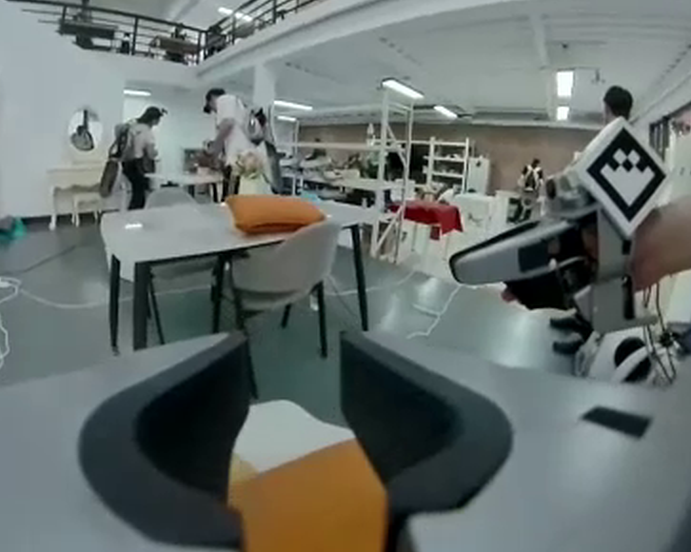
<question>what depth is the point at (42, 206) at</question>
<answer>235 centimetres</answer>
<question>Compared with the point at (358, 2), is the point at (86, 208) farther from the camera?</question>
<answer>yes</answer>
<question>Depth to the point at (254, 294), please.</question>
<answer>113 centimetres</answer>
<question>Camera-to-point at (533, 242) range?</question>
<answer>22 centimetres</answer>
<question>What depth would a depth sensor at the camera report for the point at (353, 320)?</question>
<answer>188 centimetres</answer>
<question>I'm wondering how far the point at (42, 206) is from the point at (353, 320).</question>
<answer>389 centimetres</answer>
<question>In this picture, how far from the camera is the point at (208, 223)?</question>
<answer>104 centimetres</answer>
